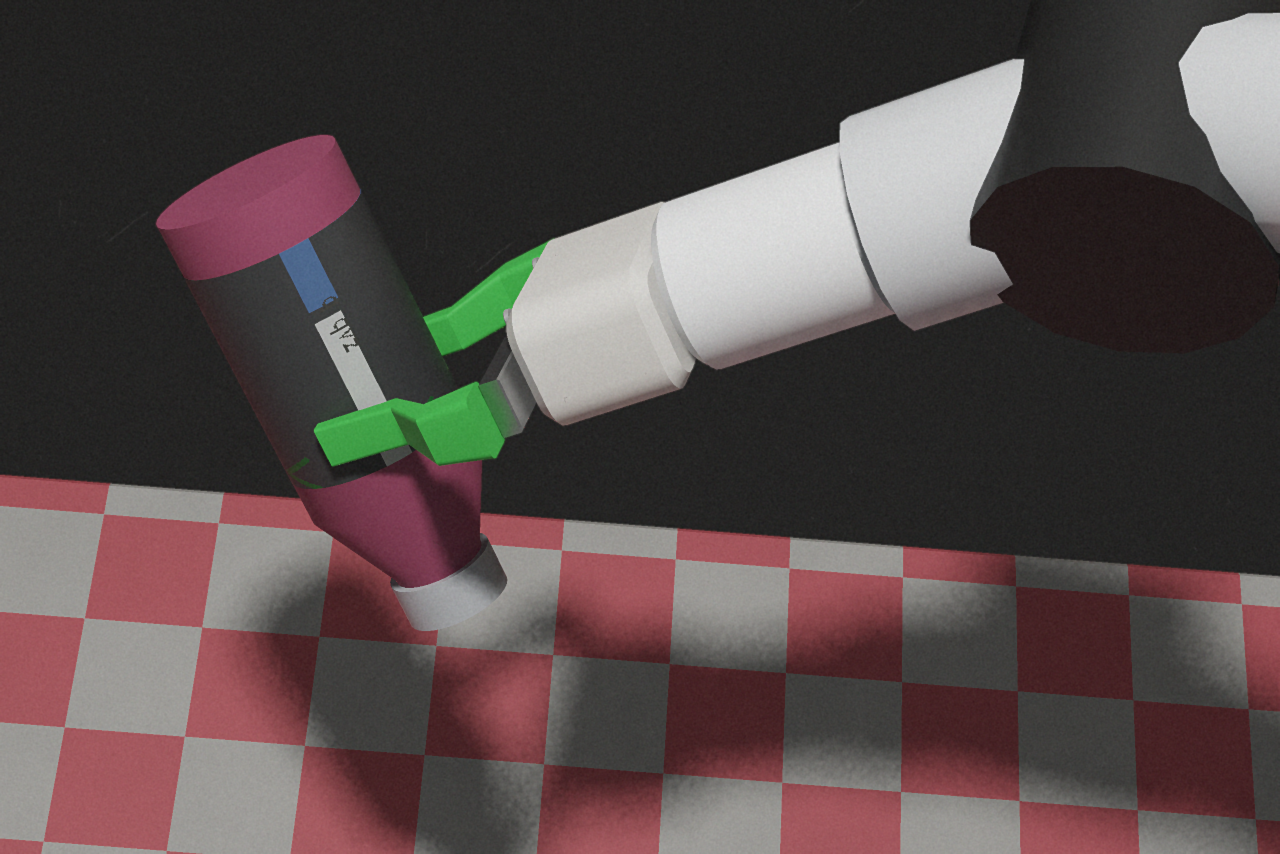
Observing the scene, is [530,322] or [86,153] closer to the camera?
[530,322]

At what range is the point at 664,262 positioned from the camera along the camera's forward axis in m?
0.62

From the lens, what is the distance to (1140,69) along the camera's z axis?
571 mm

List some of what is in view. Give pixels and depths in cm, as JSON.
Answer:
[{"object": "bottle", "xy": [333, 356], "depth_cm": 64.8}]

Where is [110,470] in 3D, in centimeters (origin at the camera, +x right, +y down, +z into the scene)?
(-41.3, 3.4, 195.6)

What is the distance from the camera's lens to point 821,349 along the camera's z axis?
2.05m

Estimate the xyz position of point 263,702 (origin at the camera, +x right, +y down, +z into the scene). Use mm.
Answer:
(-140, 102, 932)

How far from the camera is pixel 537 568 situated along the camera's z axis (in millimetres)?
966

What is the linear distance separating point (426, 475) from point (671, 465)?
1.33 meters

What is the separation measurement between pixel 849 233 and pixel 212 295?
0.17 metres

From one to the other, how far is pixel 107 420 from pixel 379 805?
1.12 meters

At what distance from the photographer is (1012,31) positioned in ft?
7.29

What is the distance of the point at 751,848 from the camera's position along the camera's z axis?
36.04 inches

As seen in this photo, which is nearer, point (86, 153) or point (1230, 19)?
point (1230, 19)

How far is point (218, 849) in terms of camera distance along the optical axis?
903 millimetres

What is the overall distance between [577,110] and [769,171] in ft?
5.05

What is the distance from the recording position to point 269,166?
660 millimetres

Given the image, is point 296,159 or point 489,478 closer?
point 296,159
